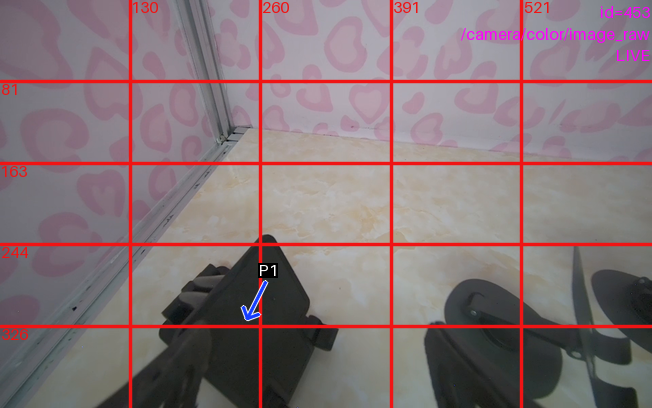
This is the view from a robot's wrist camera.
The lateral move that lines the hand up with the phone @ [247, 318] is four centimetres to the left.
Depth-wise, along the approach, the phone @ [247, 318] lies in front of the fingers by two centimetres.
